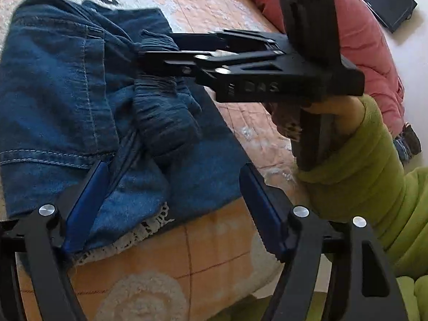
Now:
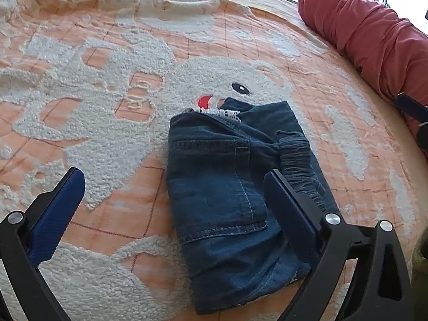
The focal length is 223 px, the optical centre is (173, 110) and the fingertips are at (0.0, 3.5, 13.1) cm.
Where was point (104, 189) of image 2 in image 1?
out of view
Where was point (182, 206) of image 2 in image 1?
[3, 109]
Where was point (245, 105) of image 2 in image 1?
[105, 9]
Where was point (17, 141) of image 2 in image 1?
out of view
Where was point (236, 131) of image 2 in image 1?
[90, 20]
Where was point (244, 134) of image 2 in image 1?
[99, 25]
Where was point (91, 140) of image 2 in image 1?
out of view
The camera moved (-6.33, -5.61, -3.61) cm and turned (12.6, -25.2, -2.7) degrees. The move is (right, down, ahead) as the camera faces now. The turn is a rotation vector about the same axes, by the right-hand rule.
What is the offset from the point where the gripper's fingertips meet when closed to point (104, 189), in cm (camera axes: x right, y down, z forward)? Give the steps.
Same point in image 1: out of view, so can't triangulate
Depth ~ 19.4 cm
Right of the camera ~ -6.5 cm
Down from the camera ~ 7.5 cm
From the fingertips = (right, down, depth) - fingertips = (-6.5, 7.5, 19.4) - (0.0, 3.5, 13.1) = (-6.5, 4.0, 6.3) cm
Would closing now pinch that exact spot? no
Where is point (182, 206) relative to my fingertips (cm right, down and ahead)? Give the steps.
Same point in image 1: (3, 109)
Lens distortion: too large to triangulate
Depth ~ 17.1 cm
Right of the camera ~ 0.7 cm
Down from the camera ~ 7.9 cm
From the fingertips = (right, down, depth) - fingertips = (0.7, 7.9, 17.1) - (0.0, 3.5, 13.1) = (0.7, 4.4, 4.0) cm
Would closing now pinch that exact spot? no
